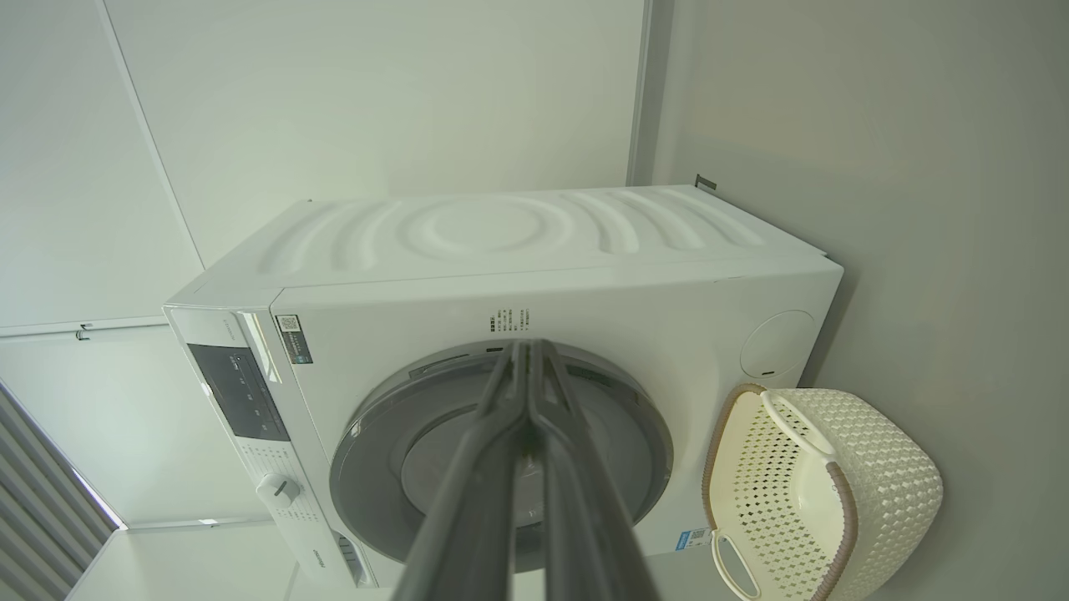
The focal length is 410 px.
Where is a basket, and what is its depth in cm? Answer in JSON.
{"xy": [807, 547], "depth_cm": 57.9}
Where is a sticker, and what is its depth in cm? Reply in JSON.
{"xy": [295, 340], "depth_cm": 43.6}
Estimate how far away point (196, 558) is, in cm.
122.7
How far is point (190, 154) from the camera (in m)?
0.89
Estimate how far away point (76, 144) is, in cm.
81.3
